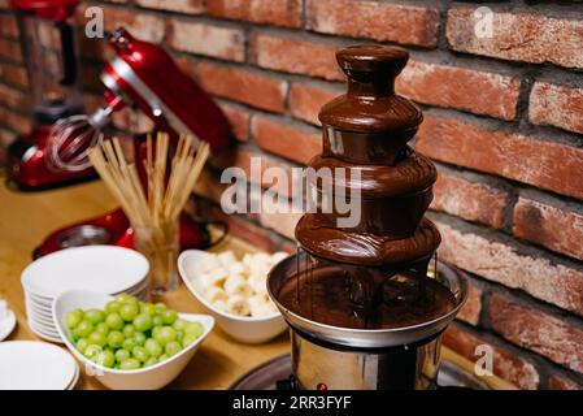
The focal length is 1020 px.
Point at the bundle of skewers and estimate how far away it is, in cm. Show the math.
Location: (155, 195)
Endpoints: (147, 138), (164, 286)
Size in the image = √((164 - 147)² + (286 - 138)²) = 149 px
Real size ≈ 21.3 cm
Distance from the camera = focal length × real size / size in the image = 1020 × 21.3 / 149 = 145.8 cm
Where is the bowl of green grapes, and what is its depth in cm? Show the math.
Location: (129, 338)
Endpoints: (55, 321), (195, 351)
Size in the image = √((195 - 55)² + (351 - 321)²) = 143 px
Real size ≈ 17.6 cm
Distance from the camera = focal length × real size / size in the image = 1020 × 17.6 / 143 = 125.5 cm
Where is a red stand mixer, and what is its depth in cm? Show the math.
Location: (161, 107)
Endpoints: (86, 245), (169, 57)
Size in the image = √((169 - 86)² + (245 - 57)²) = 206 px
Real size ≈ 30.5 cm
Distance from the camera = focal length × real size / size in the image = 1020 × 30.5 / 206 = 151.0 cm
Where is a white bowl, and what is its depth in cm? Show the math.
Location: (121, 375)
Endpoints: (53, 317), (182, 369)
Size in the image = √((182 - 53)² + (369 - 317)²) = 139 px
Real size ≈ 16.6 cm
Distance from the camera = focal length × real size / size in the image = 1020 × 16.6 / 139 = 121.8 cm
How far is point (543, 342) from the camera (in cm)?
123.5
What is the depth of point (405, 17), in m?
1.280
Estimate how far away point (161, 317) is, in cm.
128.2
